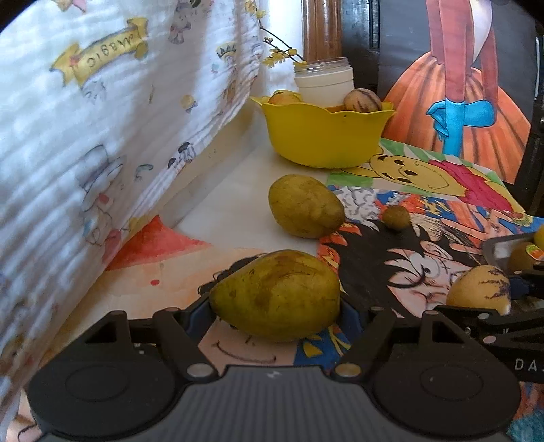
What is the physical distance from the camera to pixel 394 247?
21.5 cm

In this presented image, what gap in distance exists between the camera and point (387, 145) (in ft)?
1.44

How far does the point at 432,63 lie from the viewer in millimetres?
469

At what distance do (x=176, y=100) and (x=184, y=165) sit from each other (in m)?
0.06

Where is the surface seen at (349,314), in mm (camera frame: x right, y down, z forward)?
(35, 36, 108)

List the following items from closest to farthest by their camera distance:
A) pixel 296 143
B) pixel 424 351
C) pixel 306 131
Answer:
pixel 424 351 < pixel 306 131 < pixel 296 143

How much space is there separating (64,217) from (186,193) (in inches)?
6.71

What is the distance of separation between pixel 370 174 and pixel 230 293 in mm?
301

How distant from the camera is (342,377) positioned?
55 millimetres

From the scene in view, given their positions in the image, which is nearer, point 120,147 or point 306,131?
point 120,147

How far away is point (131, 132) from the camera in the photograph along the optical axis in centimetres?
12.6

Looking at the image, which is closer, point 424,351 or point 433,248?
point 424,351

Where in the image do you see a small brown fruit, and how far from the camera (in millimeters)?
[396,218], 226 millimeters

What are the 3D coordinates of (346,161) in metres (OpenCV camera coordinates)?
(0.099, -0.102, 0.325)

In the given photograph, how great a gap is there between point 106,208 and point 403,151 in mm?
482

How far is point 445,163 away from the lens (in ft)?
1.29

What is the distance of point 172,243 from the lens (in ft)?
0.70

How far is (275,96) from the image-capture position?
12.55 inches

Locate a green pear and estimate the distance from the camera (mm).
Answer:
[275,294], 112 mm
